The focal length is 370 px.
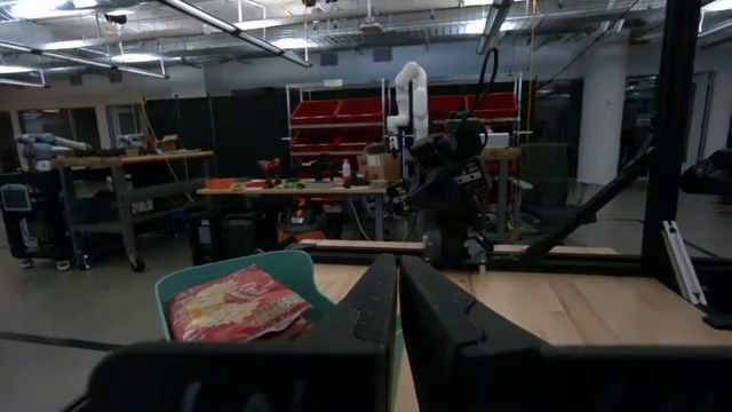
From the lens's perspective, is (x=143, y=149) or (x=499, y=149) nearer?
(x=499, y=149)

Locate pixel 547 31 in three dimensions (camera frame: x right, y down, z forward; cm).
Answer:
(211.5, -210.2, 434.2)

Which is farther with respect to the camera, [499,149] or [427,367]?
[499,149]

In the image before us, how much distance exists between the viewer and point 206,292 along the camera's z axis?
0.385m

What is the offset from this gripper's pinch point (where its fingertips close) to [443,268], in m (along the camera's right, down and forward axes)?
(0.142, 0.102, 0.648)

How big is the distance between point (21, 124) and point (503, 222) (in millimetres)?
5574

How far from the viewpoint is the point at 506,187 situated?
10.247 ft

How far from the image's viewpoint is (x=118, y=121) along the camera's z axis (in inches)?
183.07

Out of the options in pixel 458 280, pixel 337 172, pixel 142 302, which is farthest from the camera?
pixel 337 172

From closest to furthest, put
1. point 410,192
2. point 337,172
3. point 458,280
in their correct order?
point 410,192, point 458,280, point 337,172

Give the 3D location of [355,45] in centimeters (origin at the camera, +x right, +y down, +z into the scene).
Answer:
(-17.5, -214.0, 481.8)

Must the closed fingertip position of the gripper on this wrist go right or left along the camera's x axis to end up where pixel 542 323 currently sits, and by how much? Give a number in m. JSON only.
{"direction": "right", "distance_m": 0.242}

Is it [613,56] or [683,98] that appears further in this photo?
[613,56]

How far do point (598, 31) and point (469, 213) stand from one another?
15.929 ft

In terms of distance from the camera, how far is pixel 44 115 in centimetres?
445.7

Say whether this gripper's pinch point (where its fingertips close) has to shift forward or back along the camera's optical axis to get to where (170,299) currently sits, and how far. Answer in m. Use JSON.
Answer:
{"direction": "forward", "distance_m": 0.283}

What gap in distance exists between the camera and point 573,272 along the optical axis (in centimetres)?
71.5

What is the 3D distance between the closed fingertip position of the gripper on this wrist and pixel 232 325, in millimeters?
242

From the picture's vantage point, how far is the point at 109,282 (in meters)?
2.977

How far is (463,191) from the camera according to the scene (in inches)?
23.52

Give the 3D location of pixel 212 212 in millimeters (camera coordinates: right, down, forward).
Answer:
(-1350, 26, 3190)

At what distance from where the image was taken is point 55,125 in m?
4.466

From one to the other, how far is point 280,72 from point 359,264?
470.9 cm

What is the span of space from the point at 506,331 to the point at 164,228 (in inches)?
182.04

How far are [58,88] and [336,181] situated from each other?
3985 mm

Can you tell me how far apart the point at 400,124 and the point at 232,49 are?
3.086 meters

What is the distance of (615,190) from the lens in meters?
0.669
